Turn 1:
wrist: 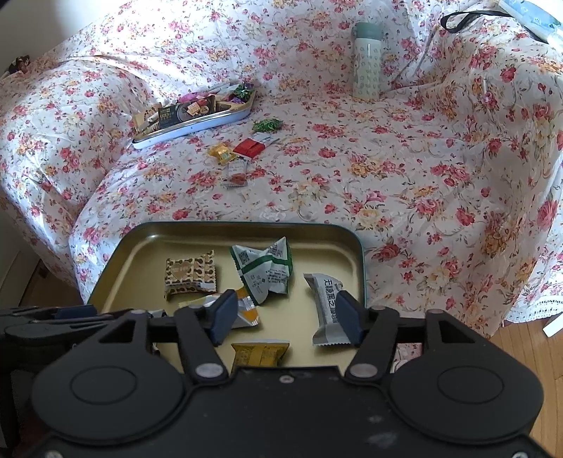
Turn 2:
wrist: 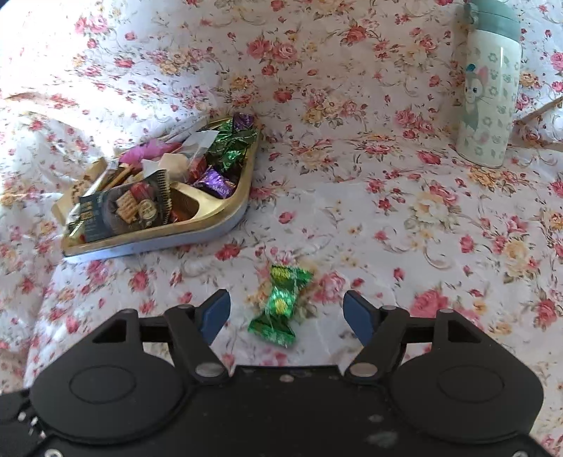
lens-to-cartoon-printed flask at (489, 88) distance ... 17.5cm
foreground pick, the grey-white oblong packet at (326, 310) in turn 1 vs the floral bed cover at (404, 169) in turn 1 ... The grey-white oblong packet
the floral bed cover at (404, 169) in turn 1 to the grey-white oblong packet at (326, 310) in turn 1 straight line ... 23.4cm
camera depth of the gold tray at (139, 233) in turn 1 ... 32.8cm
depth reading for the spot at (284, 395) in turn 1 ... 4.9cm
